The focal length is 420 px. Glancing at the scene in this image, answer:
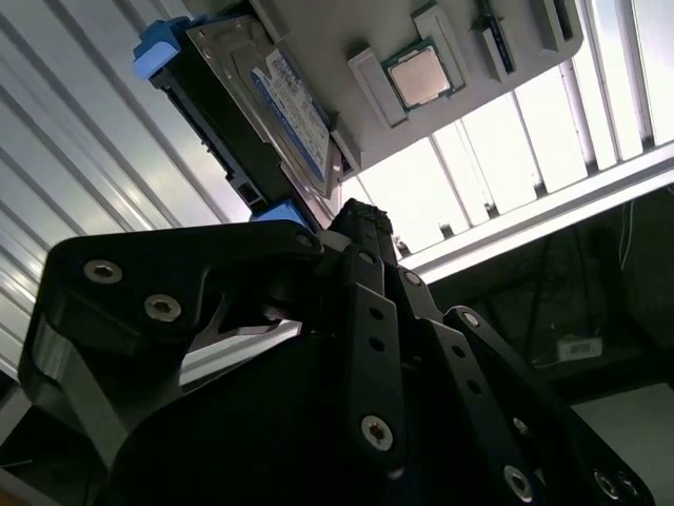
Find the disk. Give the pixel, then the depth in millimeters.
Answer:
(276, 106), 191 millimeters

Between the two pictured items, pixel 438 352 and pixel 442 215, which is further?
pixel 442 215

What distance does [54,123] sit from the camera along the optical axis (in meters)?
0.32

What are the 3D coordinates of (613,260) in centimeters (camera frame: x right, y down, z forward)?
(87.2, 3.1, 129.6)

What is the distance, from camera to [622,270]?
4.305 feet

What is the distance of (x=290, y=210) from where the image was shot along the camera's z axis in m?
0.17

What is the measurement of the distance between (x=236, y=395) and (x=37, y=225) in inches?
15.18

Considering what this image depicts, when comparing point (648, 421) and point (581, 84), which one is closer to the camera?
point (581, 84)

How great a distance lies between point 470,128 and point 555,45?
75mm

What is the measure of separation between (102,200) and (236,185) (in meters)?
0.24

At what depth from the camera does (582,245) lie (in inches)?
49.99

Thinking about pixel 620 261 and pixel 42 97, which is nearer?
pixel 42 97

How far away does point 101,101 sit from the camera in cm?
30.5

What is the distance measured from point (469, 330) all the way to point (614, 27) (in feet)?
0.90

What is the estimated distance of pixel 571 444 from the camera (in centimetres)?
8.1

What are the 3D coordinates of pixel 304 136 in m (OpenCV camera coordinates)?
(-0.015, -0.058, 0.213)

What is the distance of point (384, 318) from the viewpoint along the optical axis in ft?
0.31

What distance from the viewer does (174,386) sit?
7.3cm
